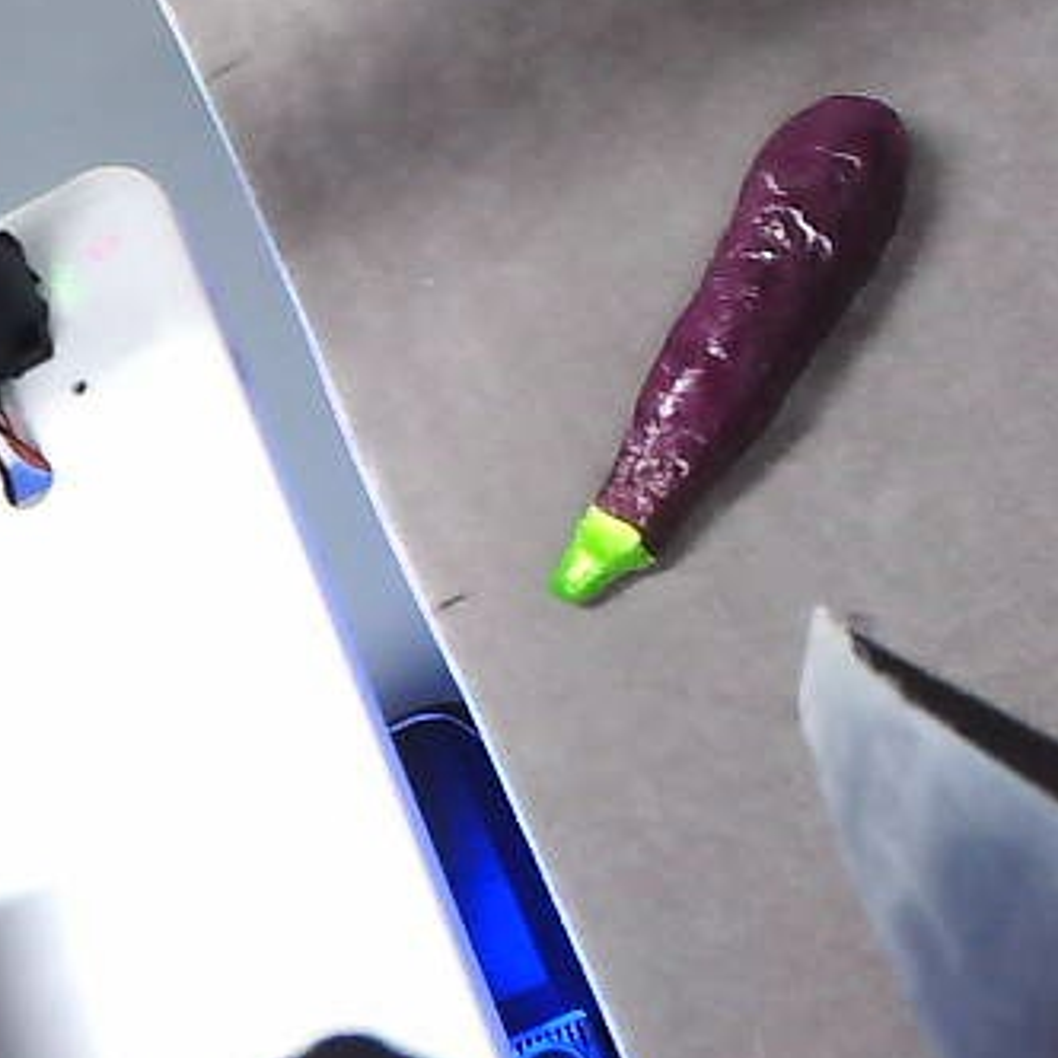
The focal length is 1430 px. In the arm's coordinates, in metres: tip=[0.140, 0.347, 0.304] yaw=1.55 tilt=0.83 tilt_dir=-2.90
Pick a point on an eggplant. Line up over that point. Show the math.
Eggplant: pixel (820, 199)
Going straight down, the gripper lands at: (609, 903)
Gap right in the picture ≈ 0.075 m
Gap up in the picture ≈ 0.182 m
Picture right, in the arm's axes = (cos(yaw), sin(yaw)) = (cos(1.55), sin(1.55)) = (0.021, 1.000)
Picture up, in the arm's axes = (-sin(yaw), cos(yaw)) = (-1.000, 0.021)
Move = gap right · picture right + gap up · picture up = 0.075 · (0.021, 1.000) + 0.182 · (-1.000, 0.021) = (-0.180, 0.079) m
New position = tip + move = (0.140, 0.347) + (-0.180, 0.079) = (-0.040, 0.426) m
Distance to move = √((-0.180)² + 0.079²) = 0.197 m
Already lined up (within 0.02 m)? 0.197 ≥ 0.02, so no
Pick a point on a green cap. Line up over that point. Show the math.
Green cap: pixel (607, 546)
Going straight down, the gripper lands at: (609, 903)
Gap right in the picture ≈ 0.008 m
Gap up in the picture ≈ 0.092 m
Picture right, in the arm's axes = (cos(yaw), sin(yaw)) = (cos(1.55), sin(1.55)) = (0.021, 1.000)
Picture up, in the arm's axes = (-sin(yaw), cos(yaw)) = (-1.000, 0.021)
Move = gap right · picture right + gap up · picture up = 0.008 · (0.021, 1.000) + 0.092 · (-1.000, 0.021) = (-0.092, 0.010) m
New position = tip + move = (0.140, 0.347) + (-0.092, 0.010) = (0.048, 0.357) m
Distance to move = √((-0.092)² + 0.010²) = 0.093 m
Already lined up (within 0.02 m)? 0.093 ≥ 0.02, so no
